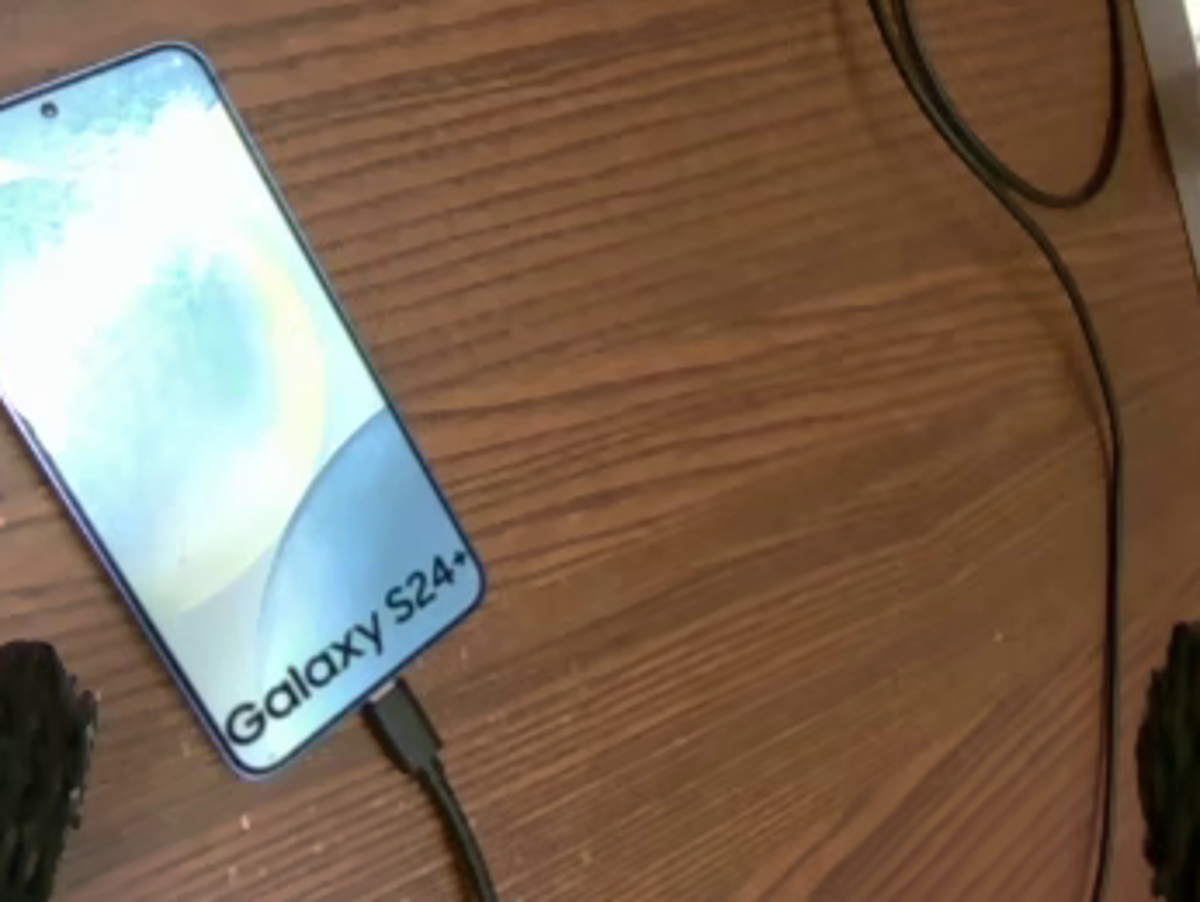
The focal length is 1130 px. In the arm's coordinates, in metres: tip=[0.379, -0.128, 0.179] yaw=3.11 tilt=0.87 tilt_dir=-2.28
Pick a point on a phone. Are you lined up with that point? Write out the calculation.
Phone: at (84, 209)
Where the gripper would land if lowered vertically: (94, 578)
Gap right in the image ≈ -0.009 m
Gap up in the image ≈ 0.079 m
Image right, in the arm's axes = (cos(yaw), sin(yaw)) = (cos(3.11), sin(3.11)) = (-1.000, 0.032)
Image up, in the arm's axes = (-sin(yaw), cos(yaw)) = (-0.032, -1.000)
Move = gap right × image right + gap up × image up = -0.009 × (-1.000, 0.032) + 0.079 × (-0.032, -1.000) = (0.006, -0.079) m
Goal = tip + move = (0.379, -0.128) + (0.006, -0.079) = (0.385, -0.207) m
Distance to move = √(0.006² + (-0.079)²) = 0.079 m
Lined up (within 0.02 m)? 0.079 ≥ 0.02, so no
